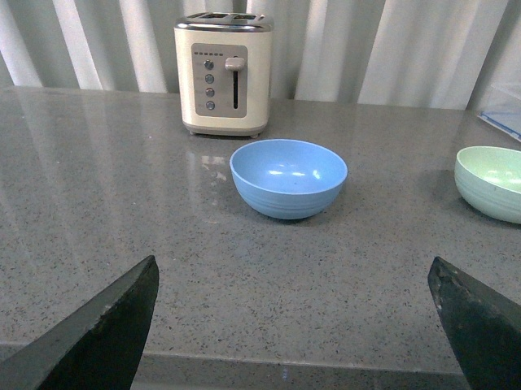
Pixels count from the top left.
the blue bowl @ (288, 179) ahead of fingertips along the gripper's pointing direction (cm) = 31.8
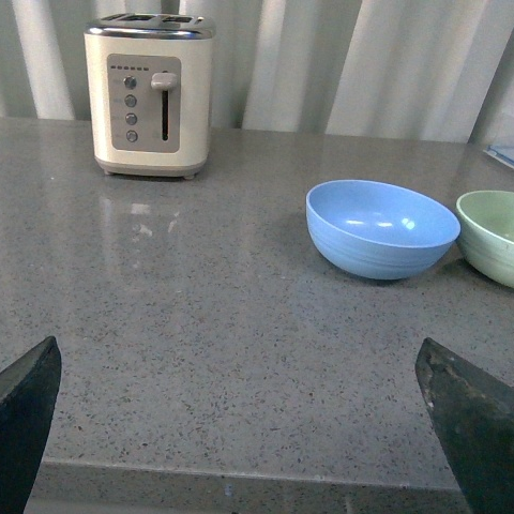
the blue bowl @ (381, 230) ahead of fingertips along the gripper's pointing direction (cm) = 31.7
